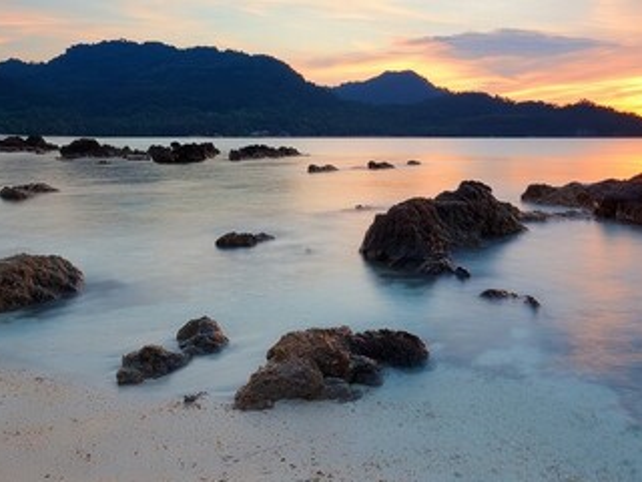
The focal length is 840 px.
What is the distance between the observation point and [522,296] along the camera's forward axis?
10.9 m

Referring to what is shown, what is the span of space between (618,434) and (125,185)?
28070 millimetres

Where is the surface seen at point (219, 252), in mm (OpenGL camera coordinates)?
(-1737, -192, -15025)

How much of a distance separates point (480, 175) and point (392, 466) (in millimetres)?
40045

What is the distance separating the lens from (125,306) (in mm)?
10435

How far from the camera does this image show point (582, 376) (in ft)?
24.1

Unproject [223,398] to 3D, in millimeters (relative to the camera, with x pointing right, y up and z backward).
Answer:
(-736, -1213, -6632)

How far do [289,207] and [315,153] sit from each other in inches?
2144

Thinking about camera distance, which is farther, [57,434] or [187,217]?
[187,217]

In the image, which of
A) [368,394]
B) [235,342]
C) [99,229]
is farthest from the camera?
[99,229]

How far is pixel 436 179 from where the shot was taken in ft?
134

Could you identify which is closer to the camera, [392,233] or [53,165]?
[392,233]

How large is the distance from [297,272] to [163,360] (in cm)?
568

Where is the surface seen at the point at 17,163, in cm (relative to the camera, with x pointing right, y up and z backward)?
(-1620, 416, -4764)

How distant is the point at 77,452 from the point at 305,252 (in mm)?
9739

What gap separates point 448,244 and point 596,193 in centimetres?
1068

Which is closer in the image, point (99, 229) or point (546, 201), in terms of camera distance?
point (99, 229)

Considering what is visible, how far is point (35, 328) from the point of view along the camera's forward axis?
29.8ft

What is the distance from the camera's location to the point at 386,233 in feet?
45.2

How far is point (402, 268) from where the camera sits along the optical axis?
506 inches

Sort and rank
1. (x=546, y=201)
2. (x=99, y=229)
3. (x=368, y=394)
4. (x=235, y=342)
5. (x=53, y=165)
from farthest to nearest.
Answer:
1. (x=53, y=165)
2. (x=546, y=201)
3. (x=99, y=229)
4. (x=235, y=342)
5. (x=368, y=394)

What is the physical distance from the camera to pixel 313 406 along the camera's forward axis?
6.32m

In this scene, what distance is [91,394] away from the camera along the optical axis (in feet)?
22.5
